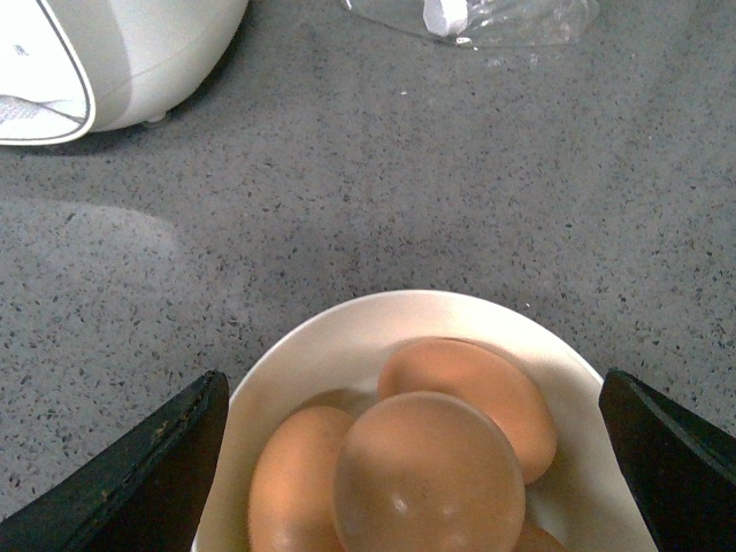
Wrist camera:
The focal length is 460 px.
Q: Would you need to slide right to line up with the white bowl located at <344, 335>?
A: no
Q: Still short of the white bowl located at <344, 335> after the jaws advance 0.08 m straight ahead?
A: no
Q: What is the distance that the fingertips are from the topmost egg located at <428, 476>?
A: The topmost egg located at <428, 476> is 20 mm away.
